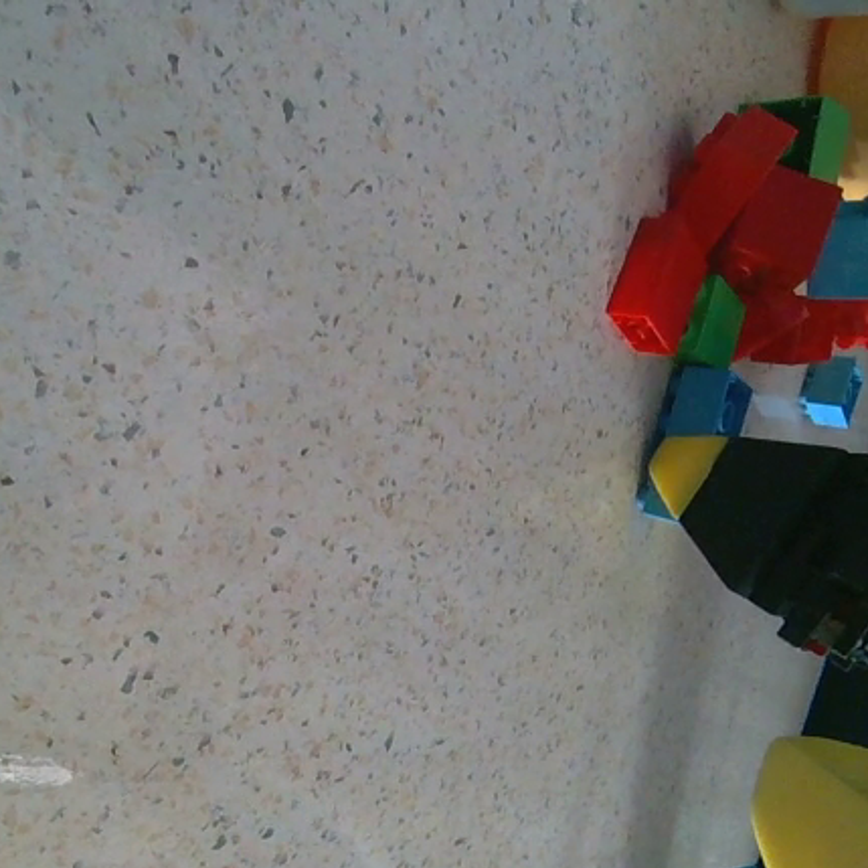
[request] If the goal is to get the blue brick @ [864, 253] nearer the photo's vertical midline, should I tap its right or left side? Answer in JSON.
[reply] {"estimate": "right"}
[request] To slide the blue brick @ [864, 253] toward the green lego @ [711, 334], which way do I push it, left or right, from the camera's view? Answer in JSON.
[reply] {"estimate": "left"}
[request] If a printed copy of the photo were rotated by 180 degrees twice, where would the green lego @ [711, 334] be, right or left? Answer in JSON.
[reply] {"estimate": "right"}
